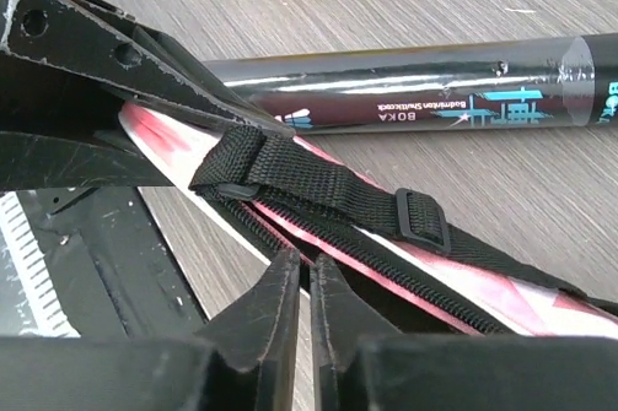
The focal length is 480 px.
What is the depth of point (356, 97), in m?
0.364
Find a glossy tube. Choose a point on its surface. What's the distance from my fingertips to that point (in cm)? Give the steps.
Where the fingertips would meet: at (302, 263), depth ≈ 14.9 cm
Glossy tube: at (597, 80), depth ≈ 32.5 cm
Forward = object depth - fingertip depth = 32.5 - 14.9 = 17.6 cm
Right of the fingertips ≈ 19.8 cm
Down from the fingertips ≈ -10.4 cm
Total distance = sqrt(forward^2 + right^2 + down^2) = sqrt(17.6^2 + 19.8^2 + (-10.4)^2) = 28.5 cm
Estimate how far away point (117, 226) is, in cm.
42.8
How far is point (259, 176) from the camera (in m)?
0.147
